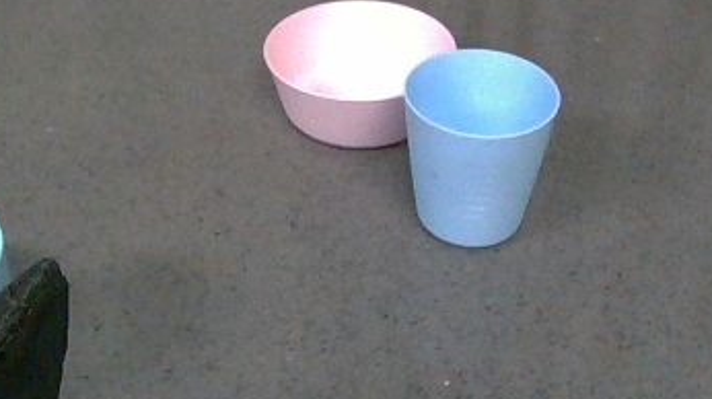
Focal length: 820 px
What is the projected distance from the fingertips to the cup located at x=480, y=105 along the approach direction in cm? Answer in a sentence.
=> The cup located at x=480, y=105 is 30.4 cm ahead.
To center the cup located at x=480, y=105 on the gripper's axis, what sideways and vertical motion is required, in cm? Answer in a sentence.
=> It's 6.9 cm right and 15.7 cm down.
